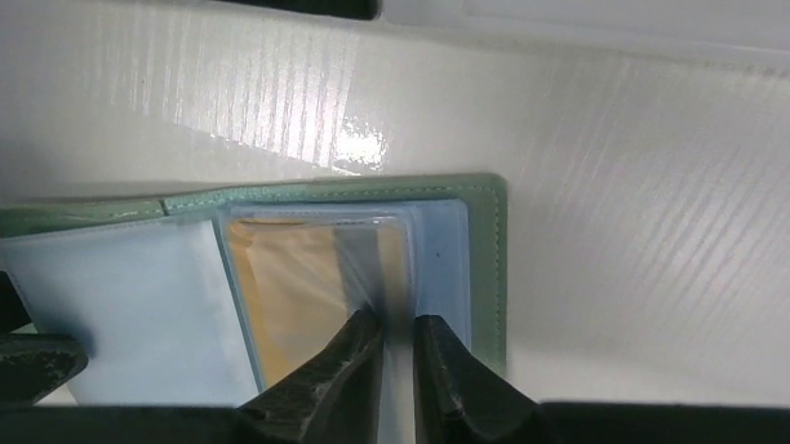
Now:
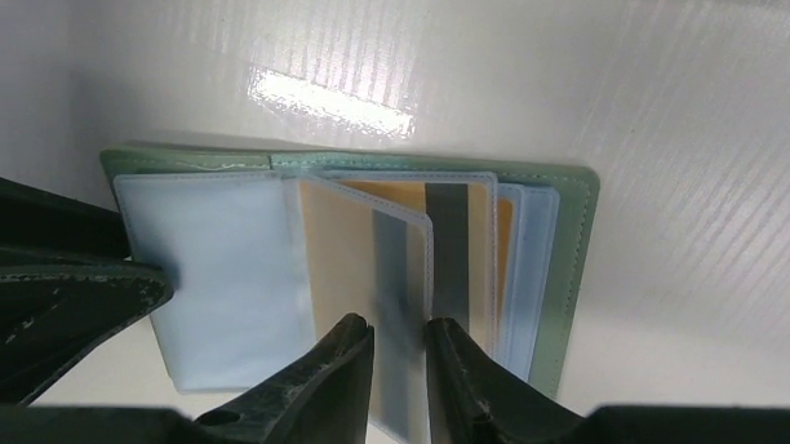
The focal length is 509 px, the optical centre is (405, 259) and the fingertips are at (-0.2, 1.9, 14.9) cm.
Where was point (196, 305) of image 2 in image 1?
[117, 369]
